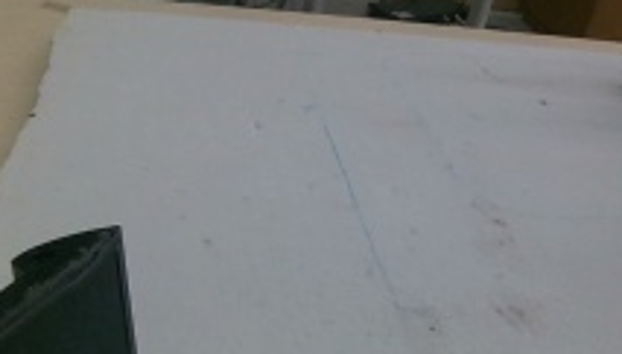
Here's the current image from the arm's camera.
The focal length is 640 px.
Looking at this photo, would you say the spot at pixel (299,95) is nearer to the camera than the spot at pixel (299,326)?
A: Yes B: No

B

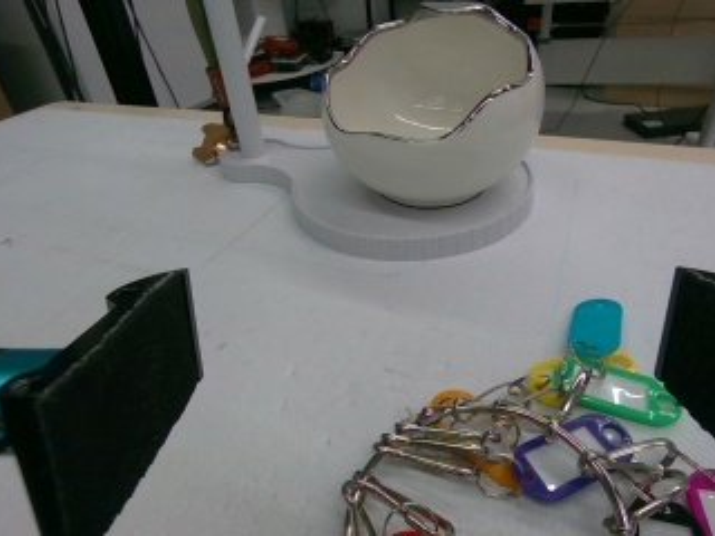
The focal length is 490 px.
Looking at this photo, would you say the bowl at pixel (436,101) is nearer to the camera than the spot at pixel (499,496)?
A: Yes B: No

B

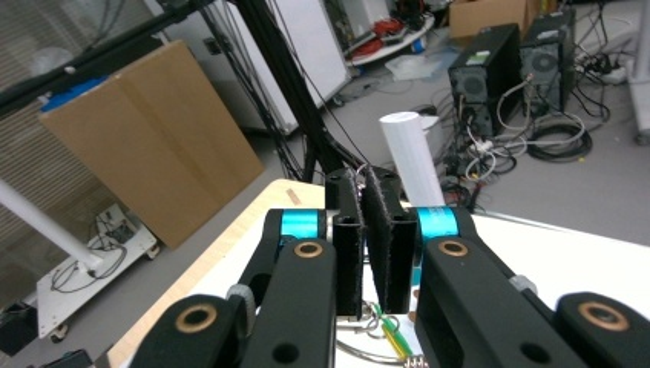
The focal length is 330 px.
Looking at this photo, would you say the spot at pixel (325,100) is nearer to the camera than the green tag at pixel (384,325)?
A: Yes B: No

B

